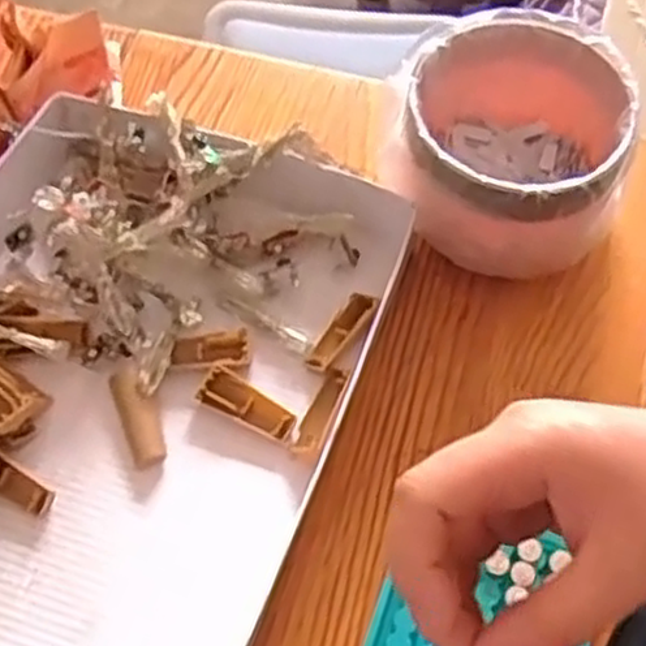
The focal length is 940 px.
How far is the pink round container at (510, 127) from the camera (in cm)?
49.7
